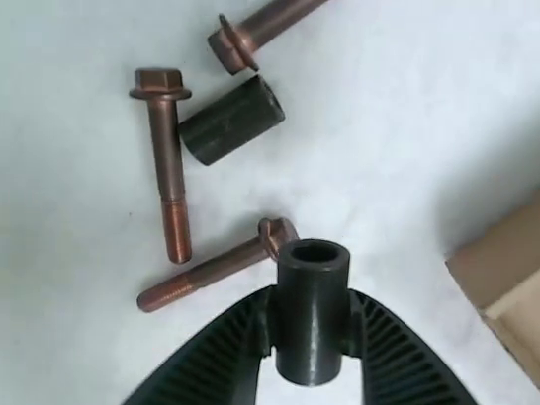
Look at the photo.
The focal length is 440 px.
<question>The black sleeve — how wide is it in reality in centimetres? Use a full sentence.</question>
<answer>The physical width of the black sleeve comes out to 2.4 cm.</answer>
<question>Depth reading at the black sleeve in centimetres? Use a full sentence.</question>
<answer>The camera depth at the black sleeve is 11.6 cm.</answer>
<question>Work out how long the black sleeve is. (in centimetres) Use a full sentence.</question>
<answer>Judging from the image, the black sleeve is about 4.1 cm long.</answer>
<question>Could you estimate how far the counter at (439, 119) is from the camera in centimetres? Use a full sentence.</question>
<answer>The distance between the camera and the counter comes out to 16.1 cm.</answer>
